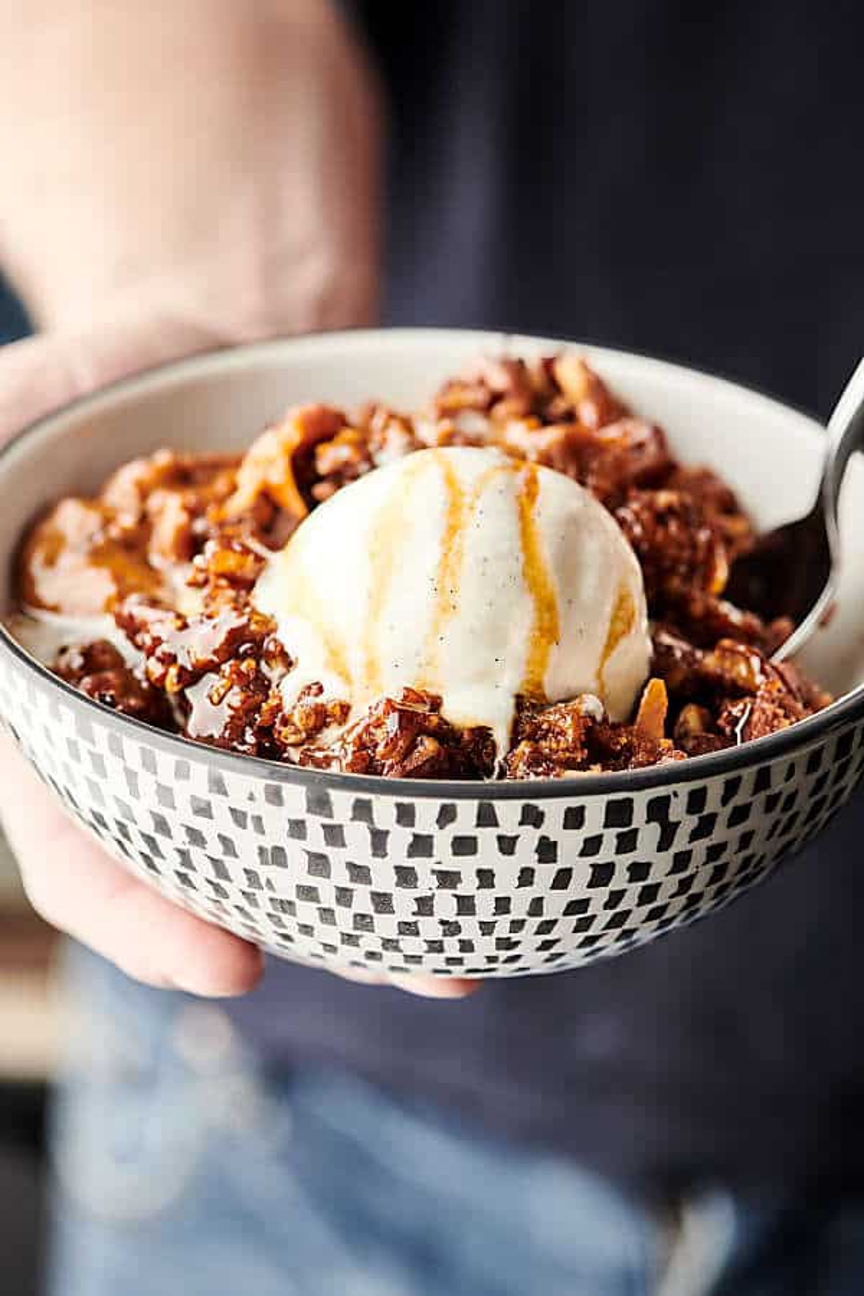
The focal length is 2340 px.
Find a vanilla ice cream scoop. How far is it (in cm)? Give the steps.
Pixel: (461, 591)
Edges: (259, 579), (642, 602)
Size in pixels = sqrt((642 - 259)^2 + (602 - 579)^2) = 384 px
True size ≈ 6.2 cm
Depth = focal length * true size / size in pixels = 2340 * 6.2 / 384 = 37.8 cm
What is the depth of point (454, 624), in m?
0.371
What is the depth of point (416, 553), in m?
0.377
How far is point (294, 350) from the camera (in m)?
0.473
